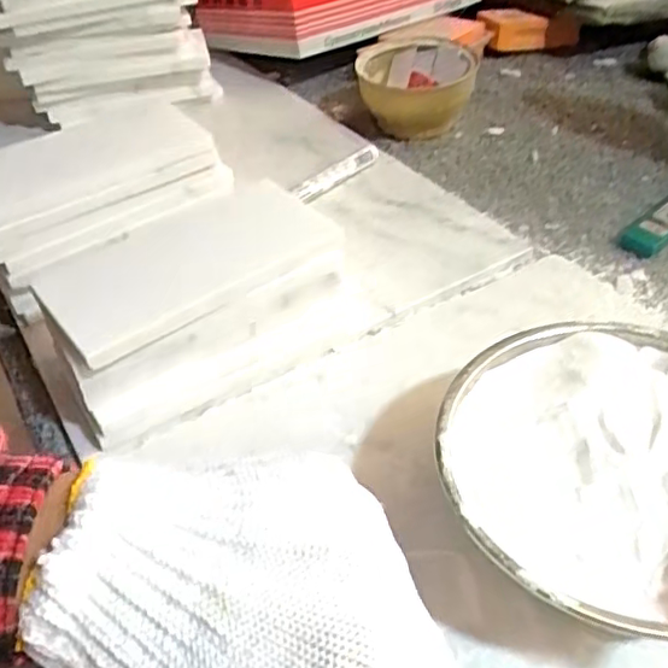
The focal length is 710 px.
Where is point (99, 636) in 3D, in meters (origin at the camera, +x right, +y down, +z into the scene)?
(-0.060, 0.077, 0.180)

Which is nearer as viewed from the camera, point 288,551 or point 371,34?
point 288,551

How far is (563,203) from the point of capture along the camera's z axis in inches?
20.39

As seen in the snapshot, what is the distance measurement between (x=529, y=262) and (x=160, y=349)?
24.6cm

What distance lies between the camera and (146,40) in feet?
1.97

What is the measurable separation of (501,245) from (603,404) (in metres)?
0.20

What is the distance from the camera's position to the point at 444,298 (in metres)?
0.44

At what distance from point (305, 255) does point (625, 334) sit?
163 mm

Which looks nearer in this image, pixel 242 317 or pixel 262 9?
pixel 242 317

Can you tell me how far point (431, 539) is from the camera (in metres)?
0.31

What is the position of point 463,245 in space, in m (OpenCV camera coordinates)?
(0.086, -0.059, 0.469)

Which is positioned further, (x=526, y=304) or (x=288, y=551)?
(x=526, y=304)

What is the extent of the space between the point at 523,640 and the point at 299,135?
1.585 ft

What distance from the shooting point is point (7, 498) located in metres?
0.19

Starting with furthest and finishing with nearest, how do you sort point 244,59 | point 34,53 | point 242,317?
1. point 244,59
2. point 34,53
3. point 242,317

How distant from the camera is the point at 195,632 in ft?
0.58

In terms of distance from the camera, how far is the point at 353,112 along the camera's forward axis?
64.1 centimetres

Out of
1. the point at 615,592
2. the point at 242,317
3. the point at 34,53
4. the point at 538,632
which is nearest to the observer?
the point at 615,592

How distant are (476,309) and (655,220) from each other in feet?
0.52

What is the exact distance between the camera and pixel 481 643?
0.28 m

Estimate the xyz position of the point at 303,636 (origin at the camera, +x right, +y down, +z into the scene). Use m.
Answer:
(-0.008, 0.075, 0.176)

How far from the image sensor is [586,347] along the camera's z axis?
1.057 ft

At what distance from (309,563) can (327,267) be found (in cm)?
22.1
